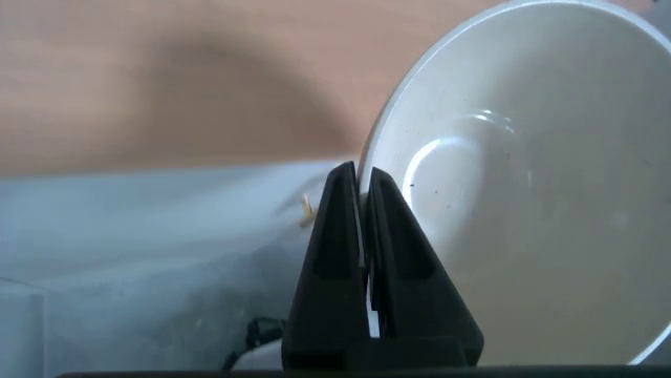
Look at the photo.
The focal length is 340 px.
further back: the spot at (372, 196) or the spot at (316, 150) - The spot at (316, 150).
measured distance the spot at (646, 277) to the spot at (661, 43) - 9.0 cm.
the spot at (504, 215) depth value - 16.6 cm.
Distance (the spot at (210, 129), the spot at (372, 196)) - 10.9 cm.
the spot at (316, 150)–the spot at (504, 215) distance - 10.5 cm.
